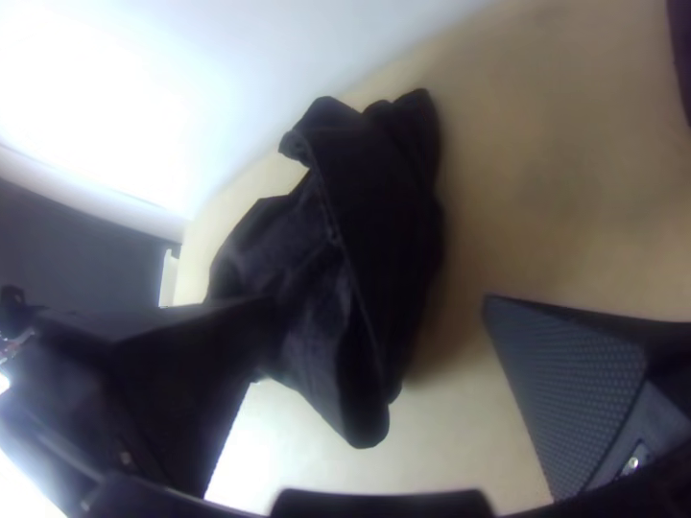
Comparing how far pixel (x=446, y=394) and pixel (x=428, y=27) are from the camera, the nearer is pixel (x=446, y=394).
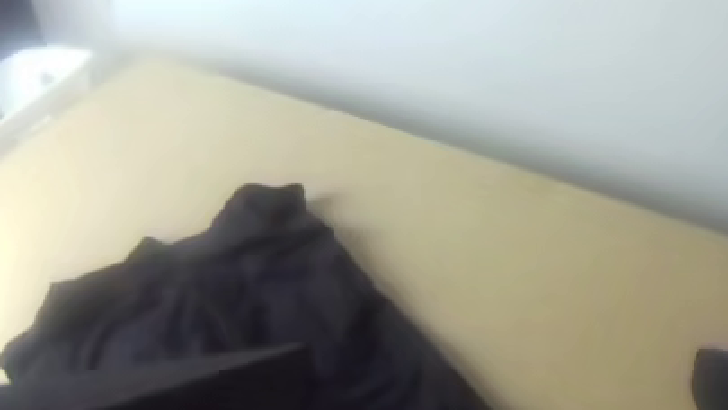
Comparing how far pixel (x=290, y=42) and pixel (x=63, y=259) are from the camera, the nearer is pixel (x=63, y=259).
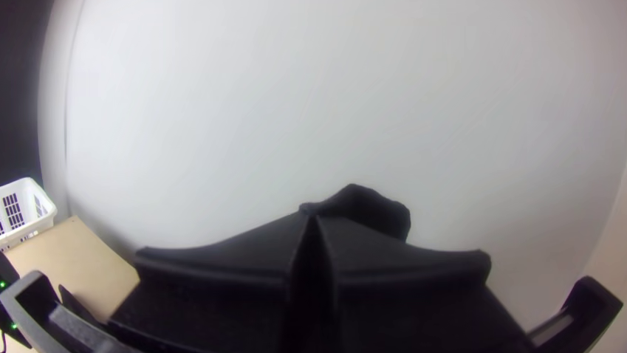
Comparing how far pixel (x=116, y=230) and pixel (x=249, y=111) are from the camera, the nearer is pixel (x=249, y=111).
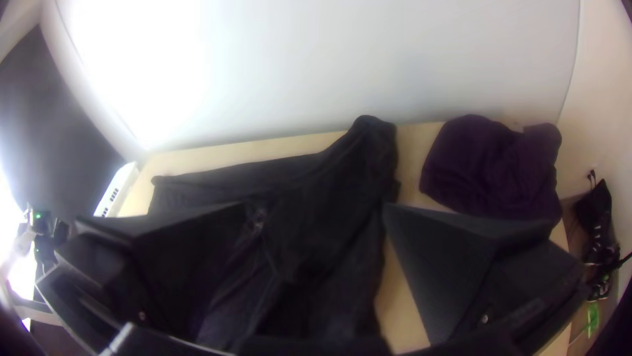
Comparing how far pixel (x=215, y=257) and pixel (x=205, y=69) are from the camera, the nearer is pixel (x=215, y=257).
